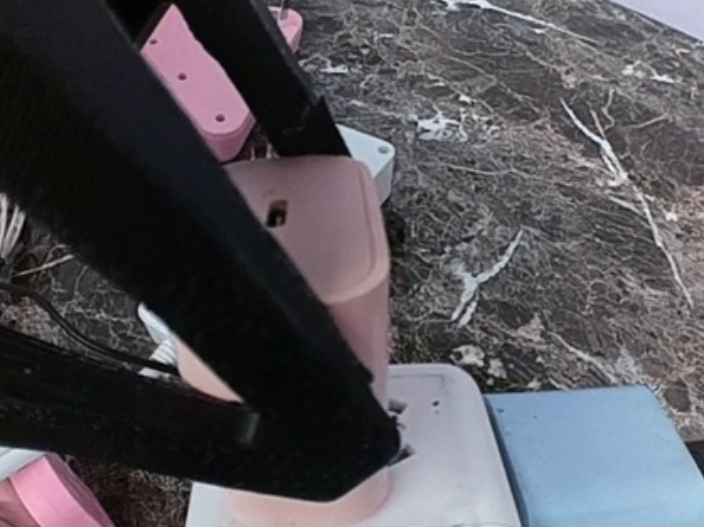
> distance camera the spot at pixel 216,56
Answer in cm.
8.7 centimeters, roughly.
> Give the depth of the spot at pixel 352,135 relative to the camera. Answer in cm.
Roughly 31.6 centimeters from the viewpoint.
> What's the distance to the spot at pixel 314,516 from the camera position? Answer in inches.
Close to 3.1 inches.
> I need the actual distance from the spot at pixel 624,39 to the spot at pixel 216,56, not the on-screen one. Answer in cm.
Straight line: 43.4 centimeters.
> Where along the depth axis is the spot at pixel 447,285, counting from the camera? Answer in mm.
Close to 297 millimeters.
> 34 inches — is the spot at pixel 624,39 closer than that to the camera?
Yep.
